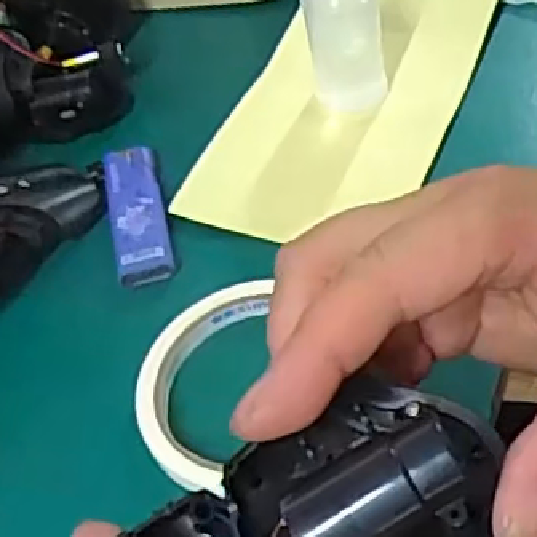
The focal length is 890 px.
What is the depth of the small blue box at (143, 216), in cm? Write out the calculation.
Opposite edges: (126, 149), (149, 284)
Actual size ≈ 6.3 cm
Size in the image = √((149 − 126)² + (284 − 149)²) = 137 px
Distance = focal length × actual size ÷ size in the image = 890 × 6.3 ÷ 137 = 40.9 cm
